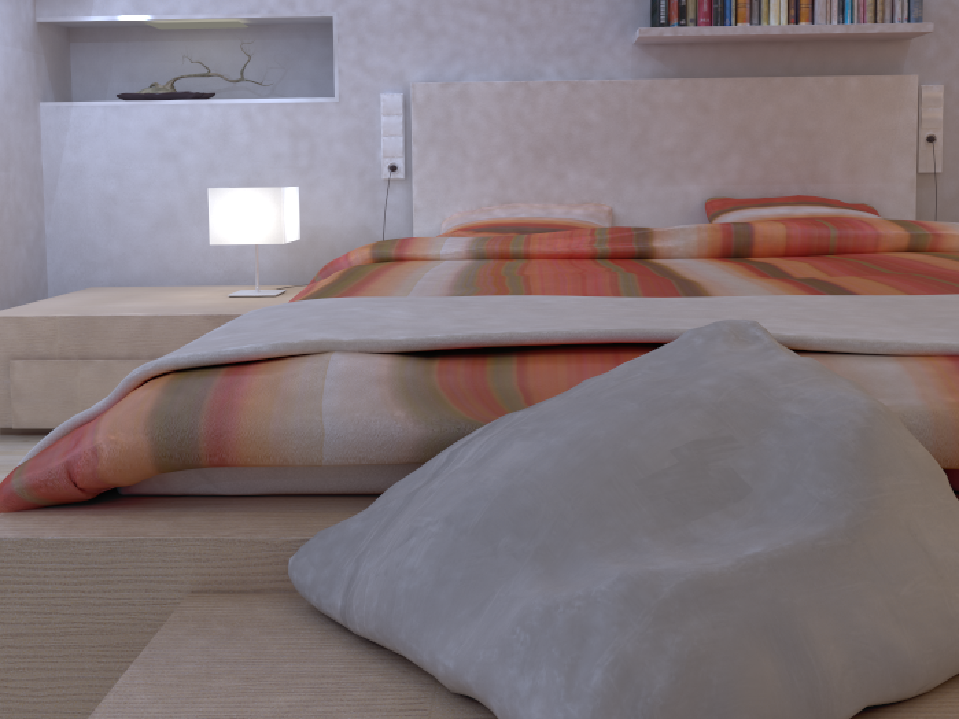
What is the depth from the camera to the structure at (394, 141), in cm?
411.0
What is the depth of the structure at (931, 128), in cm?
403.6
